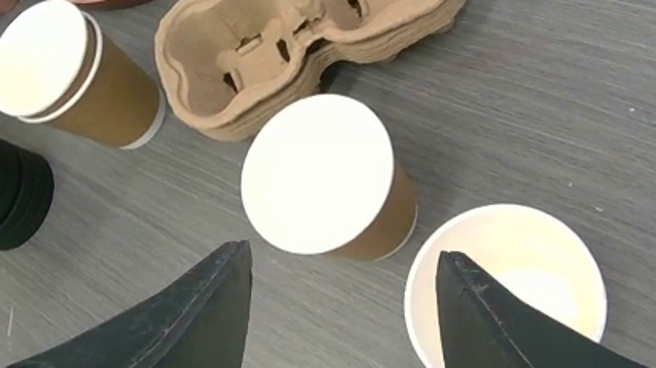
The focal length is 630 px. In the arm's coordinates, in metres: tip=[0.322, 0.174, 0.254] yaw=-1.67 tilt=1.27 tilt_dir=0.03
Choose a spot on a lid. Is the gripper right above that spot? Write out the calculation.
Lid: pixel (316, 180)
Going straight down, the gripper lands at: (501, 362)
Error right in the picture ~ -0.077 m
Error up in the picture ~ 0.088 m
Picture right, in the arm's axes = (cos(yaw), sin(yaw)) = (cos(-1.67), sin(-1.67)) = (-0.099, -0.995)
Picture up, in the arm's axes = (-sin(yaw), cos(yaw)) = (0.995, -0.099)
Move = error right * picture right + error up * picture up = -0.077 * (-0.099, -0.995) + 0.088 * (0.995, -0.099) = (0.095, 0.068) m
Target = tip + move = (0.322, 0.174) + (0.095, 0.068) = (0.417, 0.242) m
Distance to move = sqrt(0.095**2 + 0.068**2) = 0.117 m
Lined up (within 0.02 m)? 0.117 >= 0.02, so no
